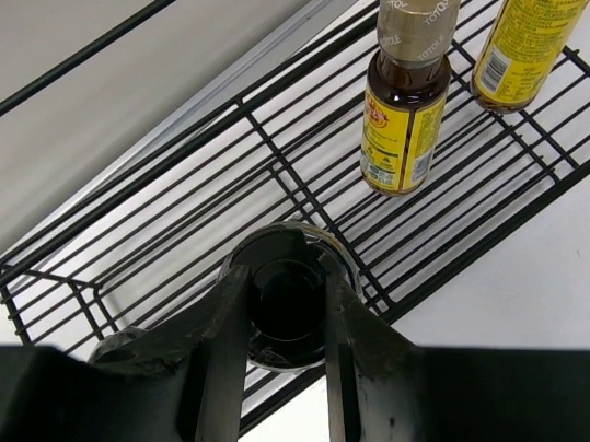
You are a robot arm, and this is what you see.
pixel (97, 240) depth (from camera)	45.6 centimeters
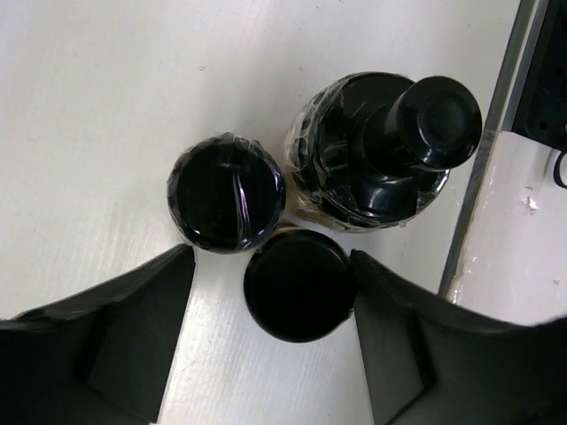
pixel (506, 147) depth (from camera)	23.9 centimeters
